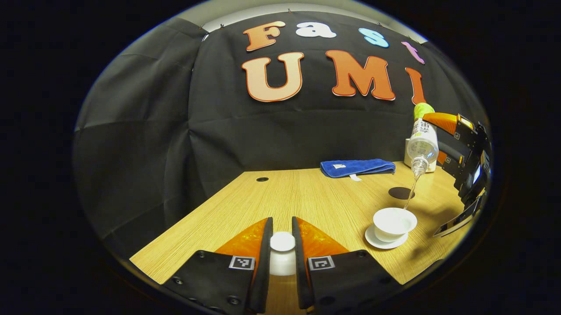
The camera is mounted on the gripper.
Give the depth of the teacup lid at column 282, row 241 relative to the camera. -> The teacup lid at column 282, row 241 sits about 100 mm away.
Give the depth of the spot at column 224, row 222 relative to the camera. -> The spot at column 224, row 222 sits about 297 mm away.
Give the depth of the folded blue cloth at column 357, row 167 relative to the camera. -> The folded blue cloth at column 357, row 167 sits about 601 mm away.
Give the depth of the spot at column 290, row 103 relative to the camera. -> The spot at column 290, row 103 sits about 628 mm away.
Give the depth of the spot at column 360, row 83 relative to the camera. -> The spot at column 360, row 83 sits about 517 mm away.
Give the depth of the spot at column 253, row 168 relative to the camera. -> The spot at column 253, row 168 sits about 764 mm away.
